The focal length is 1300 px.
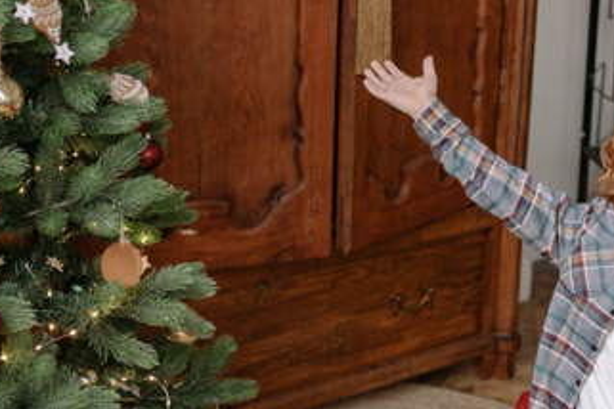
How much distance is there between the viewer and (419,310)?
3.20 m

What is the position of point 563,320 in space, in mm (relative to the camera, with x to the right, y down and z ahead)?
(465, 210, 2377)

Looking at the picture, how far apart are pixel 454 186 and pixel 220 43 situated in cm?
79

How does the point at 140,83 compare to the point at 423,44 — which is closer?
the point at 140,83

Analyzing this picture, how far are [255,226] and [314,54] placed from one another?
0.38 meters

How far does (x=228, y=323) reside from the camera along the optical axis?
2.84 metres

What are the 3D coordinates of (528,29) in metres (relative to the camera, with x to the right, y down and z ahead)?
(0.53, -0.42, 3.09)

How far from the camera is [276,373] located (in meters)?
2.97

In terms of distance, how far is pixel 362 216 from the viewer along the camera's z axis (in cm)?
288

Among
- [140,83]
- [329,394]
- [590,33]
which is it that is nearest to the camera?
[140,83]

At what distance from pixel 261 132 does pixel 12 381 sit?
2.98 ft

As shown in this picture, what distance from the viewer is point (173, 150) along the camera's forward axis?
258cm

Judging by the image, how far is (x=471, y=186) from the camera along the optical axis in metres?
2.38

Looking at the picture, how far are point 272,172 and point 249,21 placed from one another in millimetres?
330

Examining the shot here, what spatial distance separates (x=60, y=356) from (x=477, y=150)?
2.69 ft

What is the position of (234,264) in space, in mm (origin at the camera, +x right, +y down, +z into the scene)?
(-153, 126, 2737)

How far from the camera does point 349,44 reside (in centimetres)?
272

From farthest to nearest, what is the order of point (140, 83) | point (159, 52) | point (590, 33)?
1. point (590, 33)
2. point (159, 52)
3. point (140, 83)

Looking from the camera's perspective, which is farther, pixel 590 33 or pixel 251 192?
pixel 590 33

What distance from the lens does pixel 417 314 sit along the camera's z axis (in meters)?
3.21

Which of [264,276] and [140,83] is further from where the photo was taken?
[264,276]

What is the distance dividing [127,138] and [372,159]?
3.01 feet

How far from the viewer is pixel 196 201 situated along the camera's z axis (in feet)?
8.66
